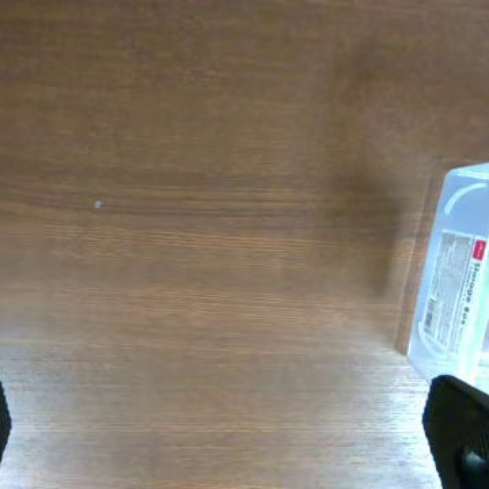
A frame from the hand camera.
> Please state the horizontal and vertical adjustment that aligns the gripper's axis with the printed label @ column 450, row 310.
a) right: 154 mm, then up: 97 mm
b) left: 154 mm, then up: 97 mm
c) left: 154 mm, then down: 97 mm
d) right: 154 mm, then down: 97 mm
d
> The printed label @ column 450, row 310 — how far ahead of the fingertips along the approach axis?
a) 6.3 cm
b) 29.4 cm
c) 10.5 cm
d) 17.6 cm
d
